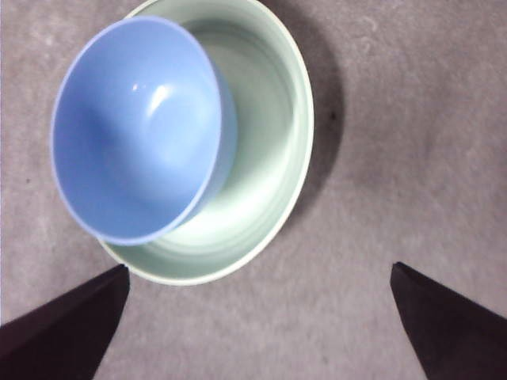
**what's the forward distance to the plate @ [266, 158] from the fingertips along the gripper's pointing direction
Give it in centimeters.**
12.6 cm.

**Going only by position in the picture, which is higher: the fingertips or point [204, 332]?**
The fingertips.

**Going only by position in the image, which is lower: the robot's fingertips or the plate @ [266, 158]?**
The robot's fingertips.

